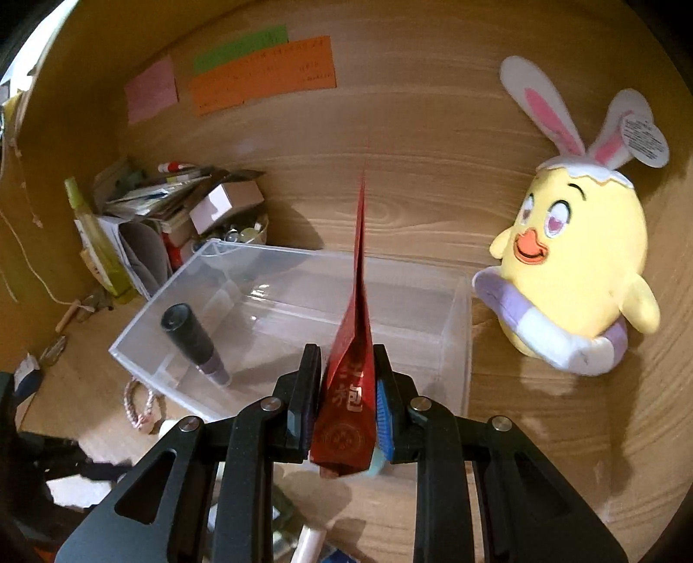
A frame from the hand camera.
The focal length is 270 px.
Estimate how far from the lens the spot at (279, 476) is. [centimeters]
15.8

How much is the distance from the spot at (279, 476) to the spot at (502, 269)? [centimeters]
25.2

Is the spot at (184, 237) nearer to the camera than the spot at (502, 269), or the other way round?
spot at (502, 269)

